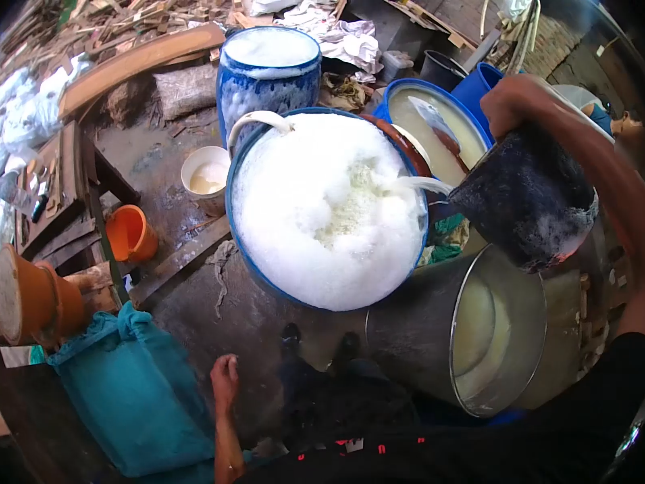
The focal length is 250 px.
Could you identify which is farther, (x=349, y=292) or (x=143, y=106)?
(x=143, y=106)

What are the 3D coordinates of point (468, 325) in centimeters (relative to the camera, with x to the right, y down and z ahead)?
(70.7, 39.9, 98.6)

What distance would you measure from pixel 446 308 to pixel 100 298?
1242 mm

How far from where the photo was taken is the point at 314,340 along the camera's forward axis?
4.567 feet

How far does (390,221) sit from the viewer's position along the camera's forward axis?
620mm

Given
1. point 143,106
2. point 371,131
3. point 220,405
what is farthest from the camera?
point 143,106

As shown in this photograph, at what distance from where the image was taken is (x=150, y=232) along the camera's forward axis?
3.807 ft

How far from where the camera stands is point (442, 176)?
29.62 inches

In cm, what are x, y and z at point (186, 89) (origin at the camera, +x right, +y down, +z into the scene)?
(-105.1, -119.2, 143.2)

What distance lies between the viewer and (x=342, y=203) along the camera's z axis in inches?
23.97

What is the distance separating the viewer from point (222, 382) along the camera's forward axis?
499mm

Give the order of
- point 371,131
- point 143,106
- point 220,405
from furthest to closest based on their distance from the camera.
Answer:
point 143,106 > point 371,131 > point 220,405

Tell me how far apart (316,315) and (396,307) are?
1.695 ft

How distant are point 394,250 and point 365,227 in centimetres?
9.3

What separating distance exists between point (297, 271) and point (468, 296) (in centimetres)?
98.0

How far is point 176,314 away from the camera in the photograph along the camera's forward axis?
3.868 ft

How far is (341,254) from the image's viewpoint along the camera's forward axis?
55.6cm

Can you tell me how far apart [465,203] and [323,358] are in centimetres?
124.2

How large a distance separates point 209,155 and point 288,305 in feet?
3.278

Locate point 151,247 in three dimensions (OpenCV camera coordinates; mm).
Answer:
(-1008, 30, 1205)

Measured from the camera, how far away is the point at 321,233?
0.566 m

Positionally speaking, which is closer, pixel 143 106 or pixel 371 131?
pixel 371 131
